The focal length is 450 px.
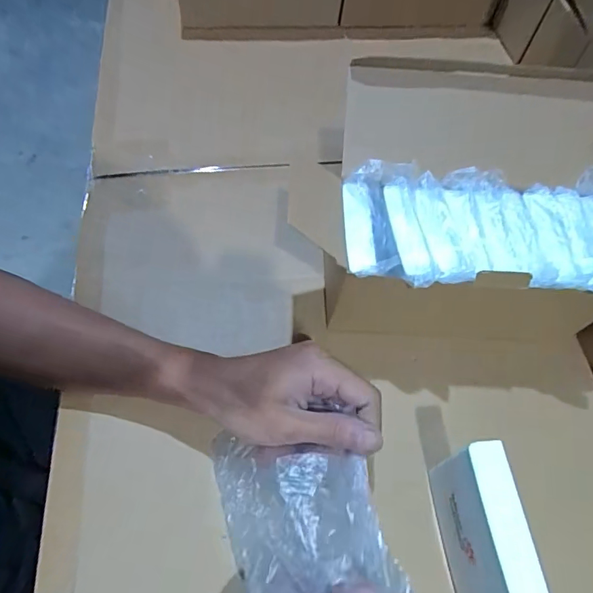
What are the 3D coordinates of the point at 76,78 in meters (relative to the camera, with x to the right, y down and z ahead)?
(-0.924, -0.913, 1.820)

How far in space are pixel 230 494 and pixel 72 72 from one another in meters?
2.045

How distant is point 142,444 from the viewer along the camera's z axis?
1.131ft

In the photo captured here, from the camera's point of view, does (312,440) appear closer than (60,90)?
Yes

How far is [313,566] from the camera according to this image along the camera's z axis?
26.2cm

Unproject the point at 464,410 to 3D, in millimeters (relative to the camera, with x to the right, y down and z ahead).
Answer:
(137, 93, 381)

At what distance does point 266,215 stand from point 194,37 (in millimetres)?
328

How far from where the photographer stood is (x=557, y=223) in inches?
13.80

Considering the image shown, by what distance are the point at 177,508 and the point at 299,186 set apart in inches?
12.35

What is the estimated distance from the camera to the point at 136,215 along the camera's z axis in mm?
445

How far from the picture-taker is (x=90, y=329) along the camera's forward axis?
1.069ft

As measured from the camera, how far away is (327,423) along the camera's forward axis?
293 mm

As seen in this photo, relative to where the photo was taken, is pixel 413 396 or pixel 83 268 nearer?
pixel 413 396

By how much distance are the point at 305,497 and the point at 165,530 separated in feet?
0.366

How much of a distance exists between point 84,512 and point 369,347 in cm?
25.4

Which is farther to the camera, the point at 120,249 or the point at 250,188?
the point at 250,188

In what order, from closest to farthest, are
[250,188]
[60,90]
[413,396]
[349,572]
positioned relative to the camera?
[349,572] → [413,396] → [250,188] → [60,90]

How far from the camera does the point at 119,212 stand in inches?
17.44

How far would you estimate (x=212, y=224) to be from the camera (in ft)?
1.478

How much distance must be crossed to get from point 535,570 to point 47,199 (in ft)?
5.390

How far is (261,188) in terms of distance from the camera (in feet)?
1.562

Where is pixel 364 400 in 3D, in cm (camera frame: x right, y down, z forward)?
(4.4, 6.8, 30.2)

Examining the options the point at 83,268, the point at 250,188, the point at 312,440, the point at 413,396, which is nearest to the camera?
the point at 312,440
